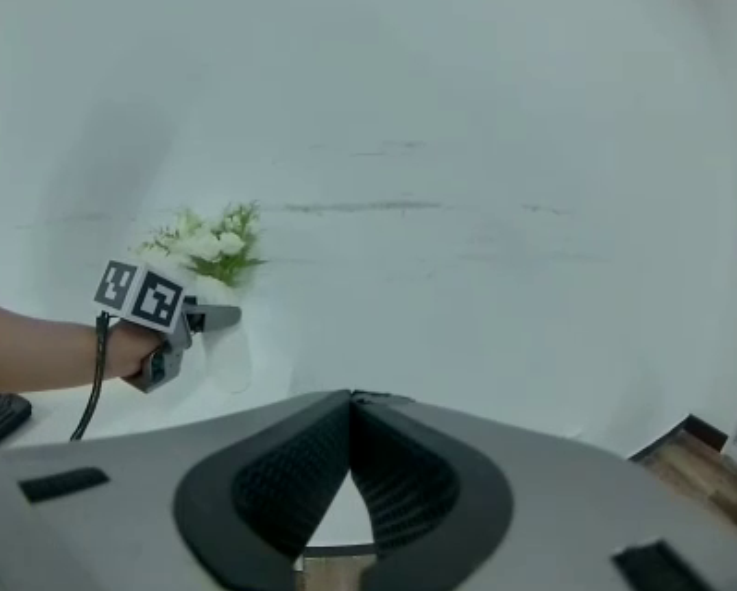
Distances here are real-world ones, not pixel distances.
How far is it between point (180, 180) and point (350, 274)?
1.233 ft

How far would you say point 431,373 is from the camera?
1.928 feet

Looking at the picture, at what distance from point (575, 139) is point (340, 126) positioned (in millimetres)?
552

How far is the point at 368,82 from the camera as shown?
44.1 cm

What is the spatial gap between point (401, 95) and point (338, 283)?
389 mm

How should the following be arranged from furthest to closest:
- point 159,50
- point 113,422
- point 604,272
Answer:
point 604,272
point 113,422
point 159,50

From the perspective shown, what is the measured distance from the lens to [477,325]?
22.85 inches

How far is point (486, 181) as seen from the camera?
51.5 cm

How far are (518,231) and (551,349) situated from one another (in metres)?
0.311

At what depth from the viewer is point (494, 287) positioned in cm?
56.6

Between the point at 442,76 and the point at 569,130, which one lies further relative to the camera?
the point at 569,130

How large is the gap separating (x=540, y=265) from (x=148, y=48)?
986 mm

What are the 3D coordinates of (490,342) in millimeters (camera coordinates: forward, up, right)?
(594, -107, 266)

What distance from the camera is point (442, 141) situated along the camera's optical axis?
487 millimetres

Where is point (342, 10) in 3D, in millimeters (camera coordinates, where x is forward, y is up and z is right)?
(393, 578, -44)

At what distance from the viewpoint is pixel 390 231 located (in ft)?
1.679

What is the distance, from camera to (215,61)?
38.4 centimetres

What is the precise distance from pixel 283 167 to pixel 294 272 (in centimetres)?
19.7

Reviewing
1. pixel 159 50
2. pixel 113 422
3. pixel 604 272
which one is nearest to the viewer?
pixel 159 50

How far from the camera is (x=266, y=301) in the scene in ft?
1.663

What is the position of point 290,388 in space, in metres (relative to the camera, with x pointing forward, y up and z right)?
(0.550, -0.192, -0.155)

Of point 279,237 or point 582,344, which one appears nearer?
point 279,237

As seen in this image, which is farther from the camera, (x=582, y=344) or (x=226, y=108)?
(x=582, y=344)
